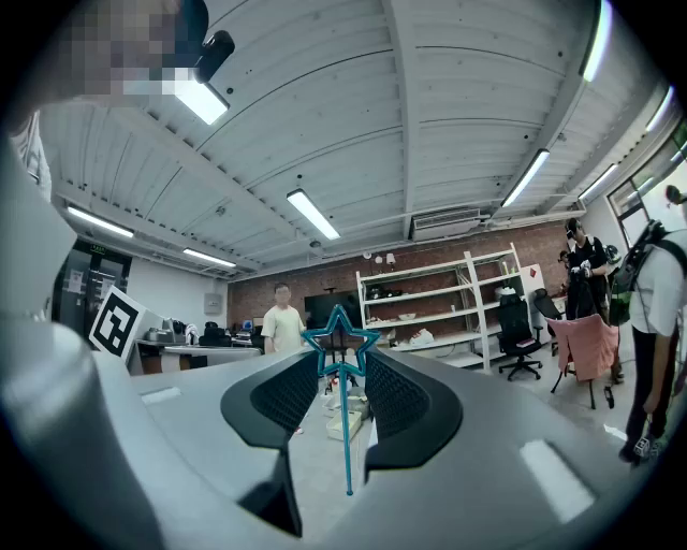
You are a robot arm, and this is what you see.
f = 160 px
the spot at pixel (x=441, y=184) depth from viewpoint ... 6.5 feet
deeper of the spot at pixel (x=365, y=246) and the spot at pixel (x=218, y=171) ... The spot at pixel (x=365, y=246)
the spot at pixel (x=318, y=143) depth from viewpoint ... 4.4 feet
Euclidean the spot at pixel (x=318, y=143)–the spot at pixel (x=434, y=179) ... 5.2 feet
the spot at pixel (x=426, y=306) distance to camera ... 9.5 feet
the spot at pixel (x=434, y=179) depth from viewpoint ... 6.2 feet
measured distance the spot at pixel (x=477, y=356) to the spot at pixel (x=441, y=184) ... 9.3 feet
